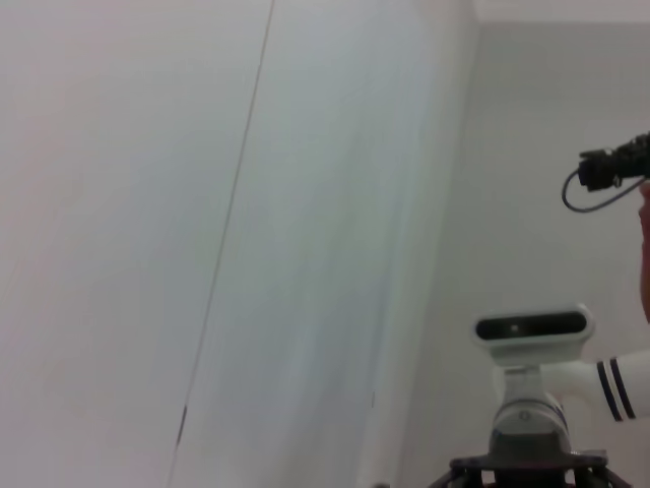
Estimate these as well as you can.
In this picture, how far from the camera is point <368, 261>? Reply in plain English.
Point <368, 261> appears at a camera distance of 1191 mm.
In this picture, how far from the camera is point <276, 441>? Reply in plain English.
Point <276, 441> appears at a camera distance of 958 mm.
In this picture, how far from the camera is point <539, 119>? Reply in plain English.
Point <539, 119> appears at a camera distance of 1622 mm.
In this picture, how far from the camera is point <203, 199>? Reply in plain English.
Point <203, 199> appears at a camera distance of 689 mm.
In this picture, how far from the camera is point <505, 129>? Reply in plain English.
Point <505, 129> appears at a camera distance of 1642 mm.
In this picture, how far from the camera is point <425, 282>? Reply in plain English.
Point <425, 282> appears at a camera distance of 1589 mm.
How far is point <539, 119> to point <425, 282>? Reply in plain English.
Point <425, 282> lies at a distance from point <539, 119> of about 520 mm.
